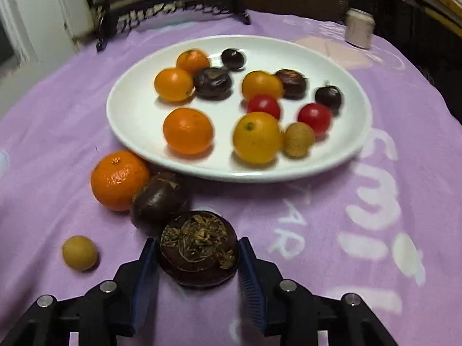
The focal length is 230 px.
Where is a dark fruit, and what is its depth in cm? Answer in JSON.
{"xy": [199, 247], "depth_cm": 10.2}
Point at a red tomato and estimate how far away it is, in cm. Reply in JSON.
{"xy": [262, 102], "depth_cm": 16.0}
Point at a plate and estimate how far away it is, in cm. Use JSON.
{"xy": [136, 114], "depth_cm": 20.7}
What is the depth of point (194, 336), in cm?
10.4
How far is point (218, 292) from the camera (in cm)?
11.8
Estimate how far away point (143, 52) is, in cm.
35.9
